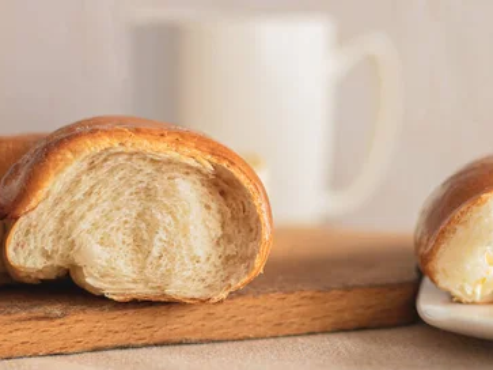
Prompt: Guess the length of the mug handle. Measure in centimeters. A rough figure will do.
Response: 9

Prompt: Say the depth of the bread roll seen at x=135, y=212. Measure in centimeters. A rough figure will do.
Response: 40

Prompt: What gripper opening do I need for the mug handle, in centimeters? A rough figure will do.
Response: 4

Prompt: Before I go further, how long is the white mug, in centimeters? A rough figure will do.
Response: 13

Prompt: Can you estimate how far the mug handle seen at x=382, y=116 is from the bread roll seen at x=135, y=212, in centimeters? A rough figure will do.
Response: 33

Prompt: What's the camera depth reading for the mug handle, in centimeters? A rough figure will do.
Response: 72

